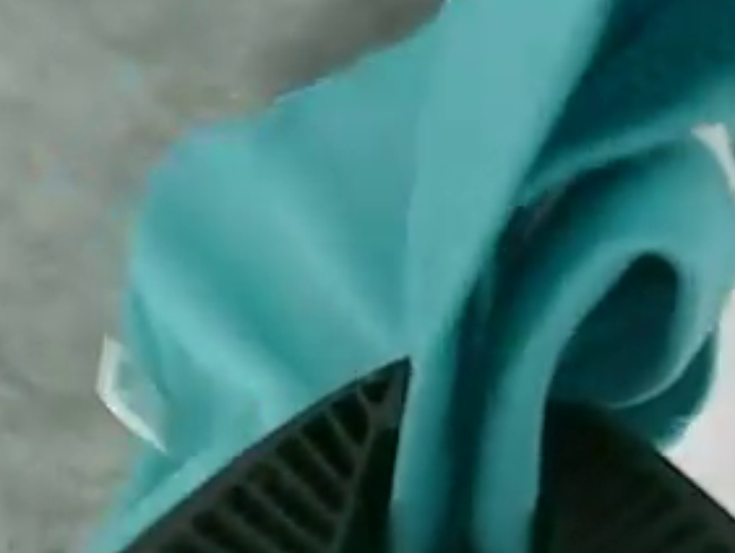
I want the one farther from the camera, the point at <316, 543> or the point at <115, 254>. The point at <115, 254>
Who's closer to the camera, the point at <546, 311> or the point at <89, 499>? The point at <546, 311>
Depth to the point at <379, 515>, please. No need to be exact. 118 millimeters
